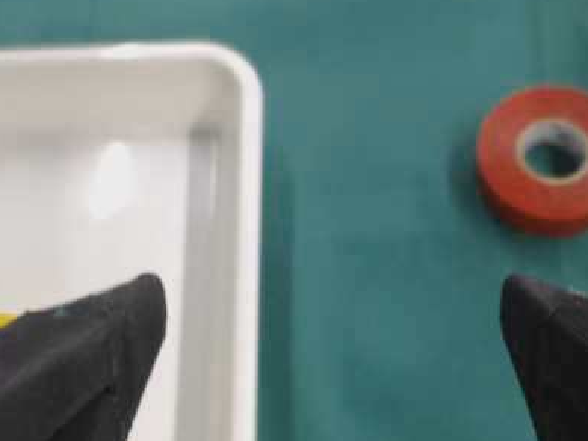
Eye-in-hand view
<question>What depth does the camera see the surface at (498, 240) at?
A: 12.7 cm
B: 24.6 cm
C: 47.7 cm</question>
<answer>C</answer>
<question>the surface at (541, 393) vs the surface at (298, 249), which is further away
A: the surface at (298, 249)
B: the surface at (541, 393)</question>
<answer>A</answer>
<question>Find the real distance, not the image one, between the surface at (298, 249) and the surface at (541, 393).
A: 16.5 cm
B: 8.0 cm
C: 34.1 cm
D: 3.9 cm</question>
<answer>C</answer>
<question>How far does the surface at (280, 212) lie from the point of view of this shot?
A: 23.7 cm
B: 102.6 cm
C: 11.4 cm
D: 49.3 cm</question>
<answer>D</answer>
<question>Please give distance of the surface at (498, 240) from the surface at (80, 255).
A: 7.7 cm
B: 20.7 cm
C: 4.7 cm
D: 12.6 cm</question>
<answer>B</answer>
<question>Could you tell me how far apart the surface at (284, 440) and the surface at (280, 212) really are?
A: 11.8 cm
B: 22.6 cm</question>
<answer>A</answer>
